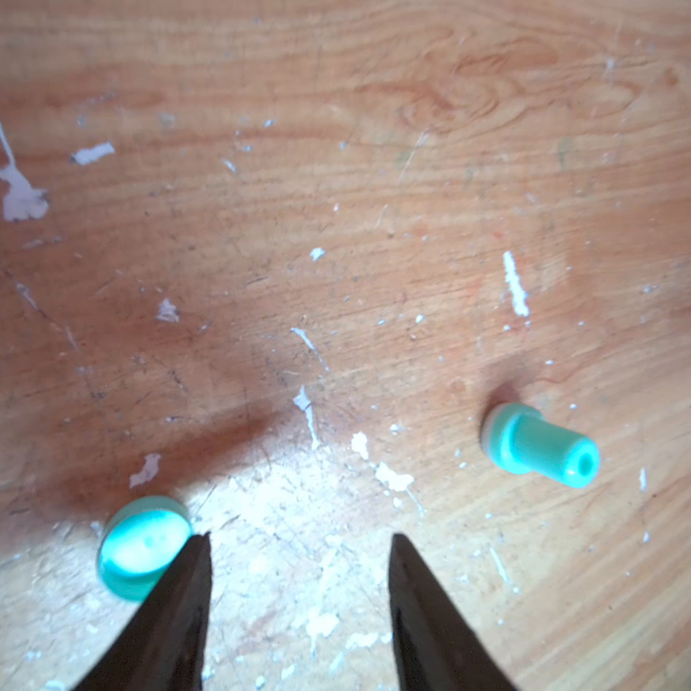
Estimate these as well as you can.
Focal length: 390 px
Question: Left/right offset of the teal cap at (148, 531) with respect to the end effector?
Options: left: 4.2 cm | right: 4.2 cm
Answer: left: 4.2 cm

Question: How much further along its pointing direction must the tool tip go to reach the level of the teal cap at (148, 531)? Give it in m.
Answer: 0.012 m

